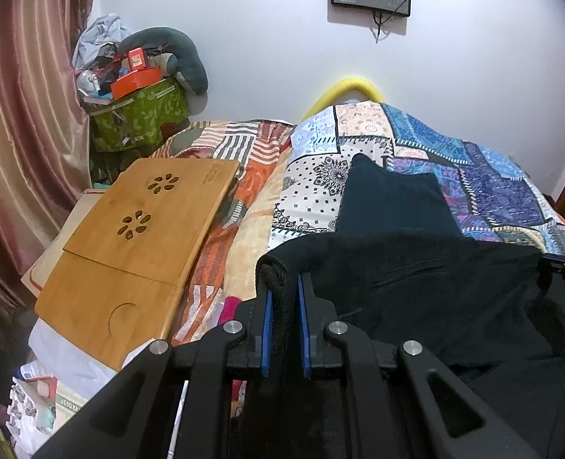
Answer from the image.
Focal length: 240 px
Prompt: Can you tell if the spot at pixel <261, 80> is more than 60 inches away from the camera?
Response: no

Prompt: Can you tell if the spot at pixel <214, 55> is more than 30 inches away from the camera?
Response: yes

Prompt: Can you tell if the spot at pixel <91, 191> is more than 20 inches away from the camera?
Response: yes

Prompt: Can you tell if the spot at pixel <484, 261> is more than 12 inches away from the camera?
Response: no

Prompt: Can you tell if the spot at pixel <461, 305> is more than 3 inches away from the camera?
Response: yes

